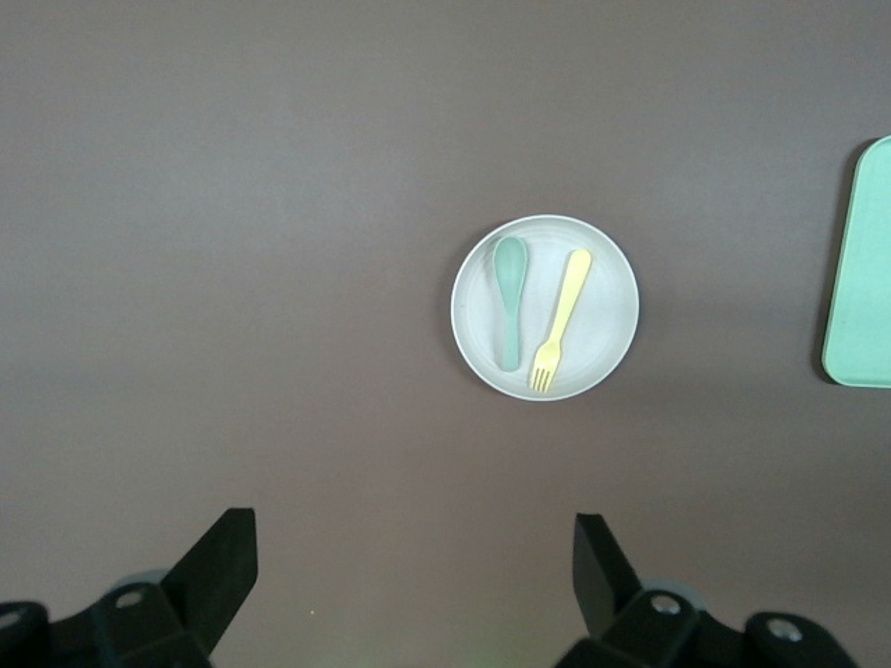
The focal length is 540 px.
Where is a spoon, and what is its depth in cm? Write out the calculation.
Position in the image: (511, 299)
Opposite edges: (510, 237), (510, 370)
Size in pixels = 370 - 237 = 133 px
Actual size ~ 14.6 cm
Distance from the camera = focal length * actual size / size in pixels = 540 * 14.6 / 133 = 59.3 cm
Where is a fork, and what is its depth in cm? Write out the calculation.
Position in the image: (560, 320)
Opposite edges: (537, 390), (584, 248)
Size in pixels = sqrt((584 - 537)**2 + (390 - 248)**2) = 150 px
Actual size ~ 16.2 cm
Distance from the camera = focal length * actual size / size in pixels = 540 * 16.2 / 150 = 58.3 cm
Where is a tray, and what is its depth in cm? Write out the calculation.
Position in the image: (862, 266)
Opposite edges: (856, 166), (856, 386)
Size in pixels = 386 - 166 = 220 px
Actual size ~ 23.8 cm
Distance from the camera = focal length * actual size / size in pixels = 540 * 23.8 / 220 = 58.4 cm
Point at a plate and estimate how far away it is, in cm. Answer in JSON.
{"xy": [607, 299], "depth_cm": 58.9}
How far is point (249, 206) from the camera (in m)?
0.583
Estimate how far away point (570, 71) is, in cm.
55.3
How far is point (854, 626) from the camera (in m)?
0.650
